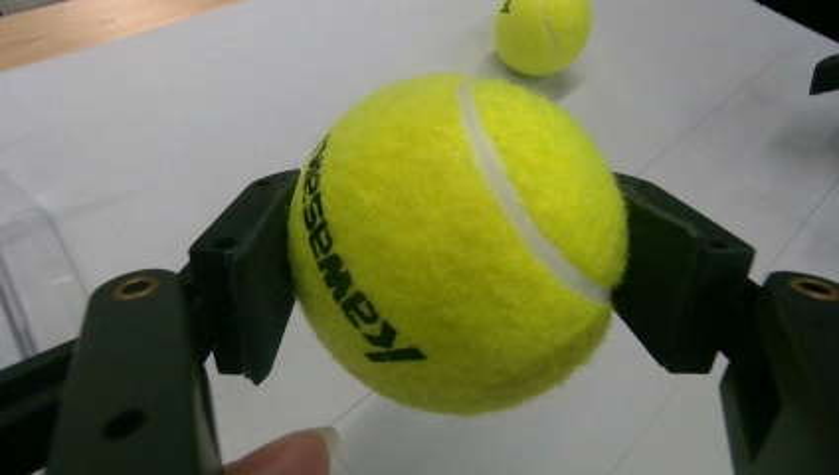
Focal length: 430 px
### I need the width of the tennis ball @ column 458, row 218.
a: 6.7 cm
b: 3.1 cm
a: 6.7 cm

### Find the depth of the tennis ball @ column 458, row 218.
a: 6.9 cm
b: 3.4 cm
a: 6.9 cm

